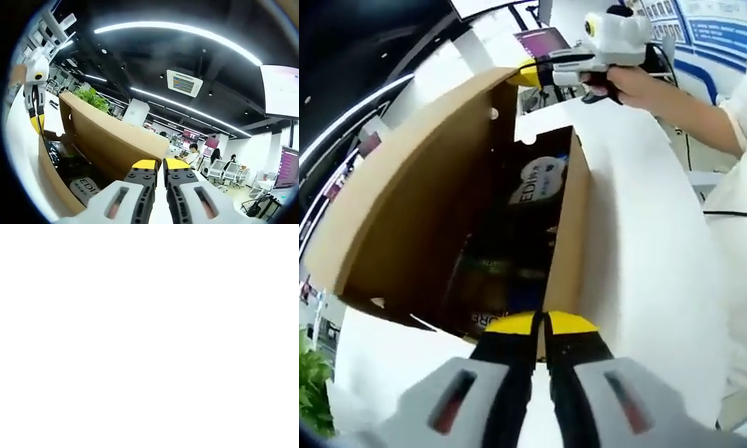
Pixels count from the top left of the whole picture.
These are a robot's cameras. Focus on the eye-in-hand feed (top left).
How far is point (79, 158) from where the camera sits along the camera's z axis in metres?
0.19

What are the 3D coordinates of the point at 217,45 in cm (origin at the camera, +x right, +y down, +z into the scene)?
(116.3, -131.4, 126.5)

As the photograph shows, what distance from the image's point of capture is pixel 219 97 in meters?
2.56

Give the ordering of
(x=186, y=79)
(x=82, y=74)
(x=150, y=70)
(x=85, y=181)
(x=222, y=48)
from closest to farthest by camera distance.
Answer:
(x=85, y=181), (x=222, y=48), (x=186, y=79), (x=150, y=70), (x=82, y=74)

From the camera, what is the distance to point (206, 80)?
2255mm

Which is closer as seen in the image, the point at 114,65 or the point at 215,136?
the point at 114,65

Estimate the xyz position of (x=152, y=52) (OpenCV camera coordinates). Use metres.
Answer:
(-0.111, -1.567, 2.130)

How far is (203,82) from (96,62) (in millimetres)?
4223

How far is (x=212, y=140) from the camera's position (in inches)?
120.41

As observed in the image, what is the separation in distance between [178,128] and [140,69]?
11.479ft

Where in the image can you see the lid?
(116,140)

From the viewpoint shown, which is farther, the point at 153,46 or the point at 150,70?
the point at 150,70

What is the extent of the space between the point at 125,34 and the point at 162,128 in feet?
14.75

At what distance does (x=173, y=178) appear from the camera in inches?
2.62

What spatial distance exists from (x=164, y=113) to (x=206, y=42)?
13.569 feet

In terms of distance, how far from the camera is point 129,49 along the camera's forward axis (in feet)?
7.30

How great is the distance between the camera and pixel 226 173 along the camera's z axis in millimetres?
2069

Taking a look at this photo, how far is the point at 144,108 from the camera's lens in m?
5.18
